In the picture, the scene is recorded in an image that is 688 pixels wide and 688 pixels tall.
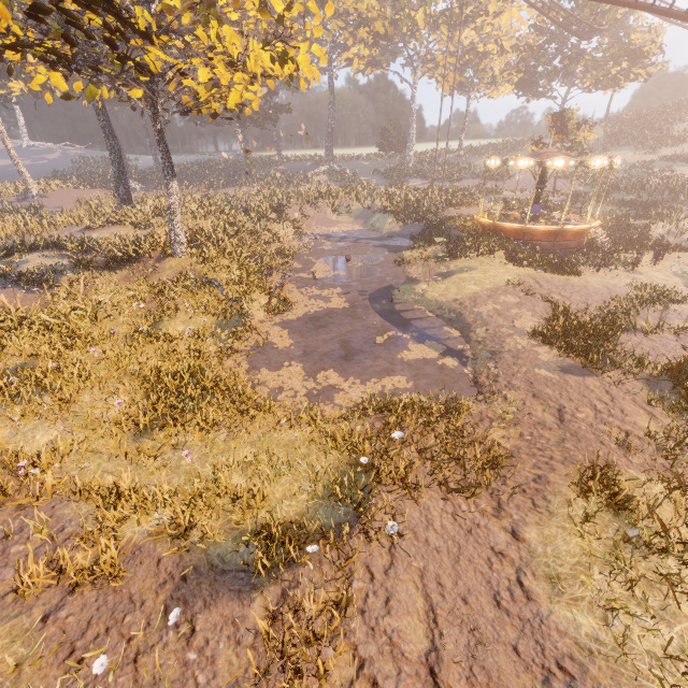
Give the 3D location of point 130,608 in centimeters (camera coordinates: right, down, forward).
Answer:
(-285, 354, 459)

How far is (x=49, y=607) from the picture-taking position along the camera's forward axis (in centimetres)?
466

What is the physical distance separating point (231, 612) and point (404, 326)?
1044 centimetres

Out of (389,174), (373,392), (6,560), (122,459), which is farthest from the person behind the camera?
(389,174)

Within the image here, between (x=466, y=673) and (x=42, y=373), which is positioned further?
(x=42, y=373)

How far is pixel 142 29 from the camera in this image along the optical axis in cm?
928

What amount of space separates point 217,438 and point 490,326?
9.60 m

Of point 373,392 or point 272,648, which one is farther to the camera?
point 373,392

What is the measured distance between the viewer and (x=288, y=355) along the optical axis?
1145cm

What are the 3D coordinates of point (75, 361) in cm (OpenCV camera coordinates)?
(-784, 52, 1005)

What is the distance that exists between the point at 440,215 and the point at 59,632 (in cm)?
3197

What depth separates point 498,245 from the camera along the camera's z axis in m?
21.6

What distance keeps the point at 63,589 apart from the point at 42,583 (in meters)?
0.29

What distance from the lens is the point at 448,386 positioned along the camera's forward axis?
32.2ft

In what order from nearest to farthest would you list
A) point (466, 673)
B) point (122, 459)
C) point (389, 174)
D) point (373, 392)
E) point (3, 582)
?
point (466, 673)
point (3, 582)
point (122, 459)
point (373, 392)
point (389, 174)

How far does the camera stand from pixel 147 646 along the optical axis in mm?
4211

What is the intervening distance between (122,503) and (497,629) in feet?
20.8

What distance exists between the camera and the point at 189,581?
4887mm

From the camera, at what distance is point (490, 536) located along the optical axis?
557cm

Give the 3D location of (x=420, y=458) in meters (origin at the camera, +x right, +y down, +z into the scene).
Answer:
(1.52, 2.26, 6.80)

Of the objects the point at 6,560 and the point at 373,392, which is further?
the point at 373,392

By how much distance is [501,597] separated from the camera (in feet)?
15.9

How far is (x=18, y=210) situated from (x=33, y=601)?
1673 inches
